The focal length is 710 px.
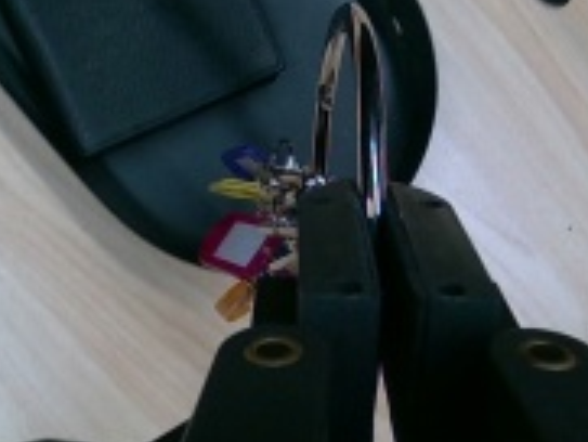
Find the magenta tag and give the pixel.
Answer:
(238,245)

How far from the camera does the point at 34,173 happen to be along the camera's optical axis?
0.295m

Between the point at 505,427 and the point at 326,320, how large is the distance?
0.89 inches

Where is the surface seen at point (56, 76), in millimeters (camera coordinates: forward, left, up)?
(276, 92, 56)

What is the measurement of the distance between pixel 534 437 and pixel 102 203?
0.259 m

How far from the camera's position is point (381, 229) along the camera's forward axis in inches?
4.40

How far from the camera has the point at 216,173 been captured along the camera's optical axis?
306 mm

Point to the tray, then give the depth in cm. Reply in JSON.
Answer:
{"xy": [401, 37], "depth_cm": 31.1}

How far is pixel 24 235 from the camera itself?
0.294 metres

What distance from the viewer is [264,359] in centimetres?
7.4

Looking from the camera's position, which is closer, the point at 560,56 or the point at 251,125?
the point at 251,125

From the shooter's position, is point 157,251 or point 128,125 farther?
point 157,251

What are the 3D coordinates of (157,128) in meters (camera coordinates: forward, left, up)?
(0.294, 0.056, 0.038)

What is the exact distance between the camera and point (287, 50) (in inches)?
12.24

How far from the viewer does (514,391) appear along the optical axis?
0.221ft

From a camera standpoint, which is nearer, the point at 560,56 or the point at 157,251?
the point at 157,251

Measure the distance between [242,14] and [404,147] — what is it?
0.297ft

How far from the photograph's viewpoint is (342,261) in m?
0.088

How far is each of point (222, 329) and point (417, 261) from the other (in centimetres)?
22.9

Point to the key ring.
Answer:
(352, 99)
